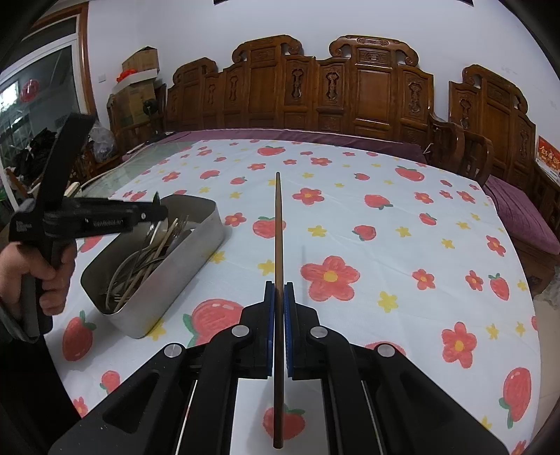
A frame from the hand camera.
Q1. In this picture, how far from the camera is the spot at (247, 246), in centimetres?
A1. about 29.5 centimetres

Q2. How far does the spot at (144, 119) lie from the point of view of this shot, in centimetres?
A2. about 147.2 centimetres

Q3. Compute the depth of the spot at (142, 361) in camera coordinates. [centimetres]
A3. about 16.9 centimetres

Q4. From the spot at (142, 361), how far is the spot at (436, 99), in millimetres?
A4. about 1516 millimetres

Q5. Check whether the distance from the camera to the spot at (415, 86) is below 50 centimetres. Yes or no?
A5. no

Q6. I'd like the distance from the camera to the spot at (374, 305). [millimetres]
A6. about 210 millimetres

